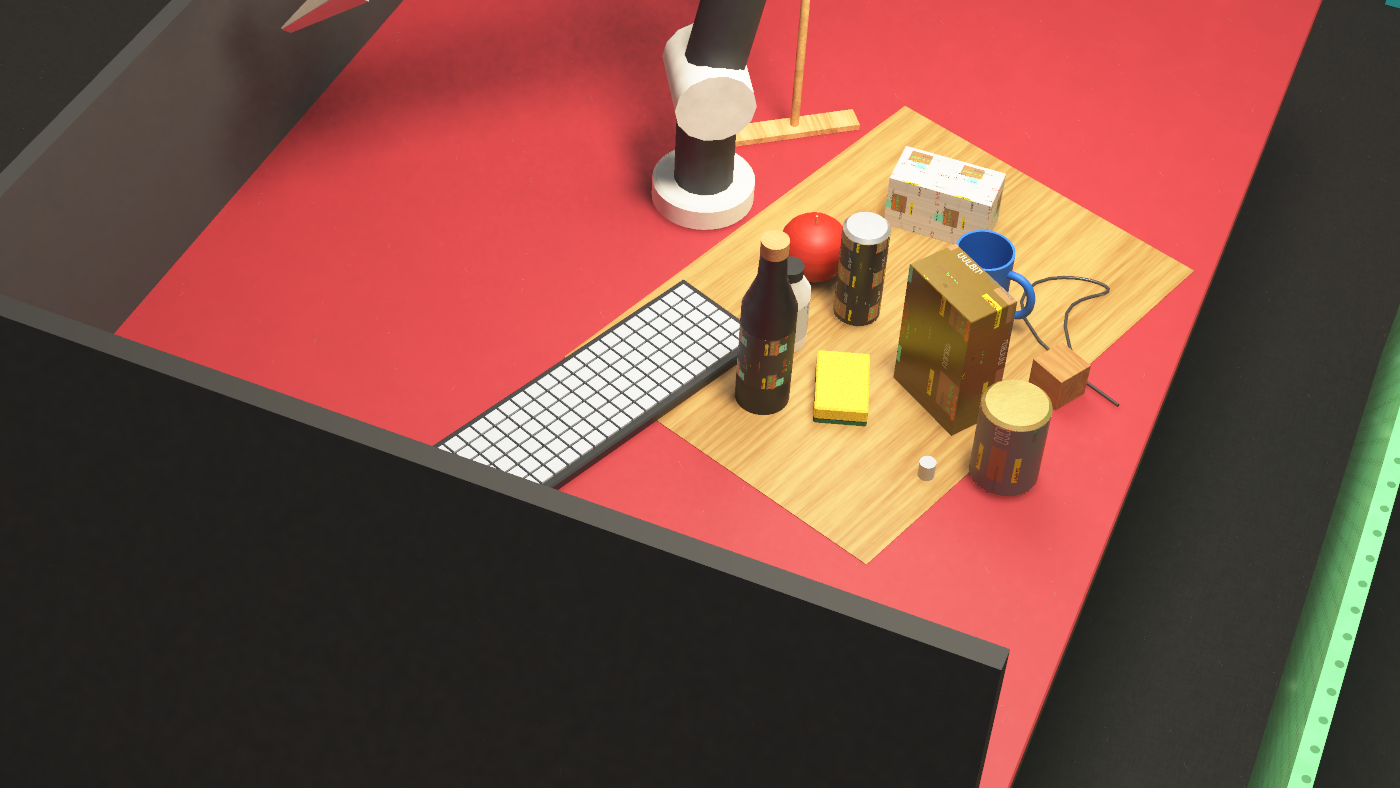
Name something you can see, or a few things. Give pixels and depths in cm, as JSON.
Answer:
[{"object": "bottle", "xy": [767, 331], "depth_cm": 242.4}, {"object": "cylinder", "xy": [926, 468], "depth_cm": 244.6}]

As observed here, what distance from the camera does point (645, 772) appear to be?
73.38 inches

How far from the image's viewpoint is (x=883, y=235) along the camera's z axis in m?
2.526

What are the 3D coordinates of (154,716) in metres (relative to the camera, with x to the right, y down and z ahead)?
(-0.503, 0.297, 2.133)

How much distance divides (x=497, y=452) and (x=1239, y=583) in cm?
142.0

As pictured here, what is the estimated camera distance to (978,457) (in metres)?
2.429

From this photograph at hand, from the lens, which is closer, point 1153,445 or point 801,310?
point 801,310

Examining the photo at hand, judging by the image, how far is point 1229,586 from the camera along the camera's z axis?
11.188ft

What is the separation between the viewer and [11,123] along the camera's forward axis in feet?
13.186

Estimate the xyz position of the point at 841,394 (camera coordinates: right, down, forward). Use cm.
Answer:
(15.3, 0.1, 251.0)

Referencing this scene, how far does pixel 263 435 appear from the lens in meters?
1.761

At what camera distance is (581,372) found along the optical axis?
252.7 cm

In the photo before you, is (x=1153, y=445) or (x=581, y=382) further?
(x=1153, y=445)

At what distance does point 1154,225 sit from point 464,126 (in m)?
0.843

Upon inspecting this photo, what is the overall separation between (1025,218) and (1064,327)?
189mm

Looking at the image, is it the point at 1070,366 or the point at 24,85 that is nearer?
the point at 1070,366

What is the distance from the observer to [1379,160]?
13.449ft

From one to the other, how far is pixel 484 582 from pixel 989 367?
850mm
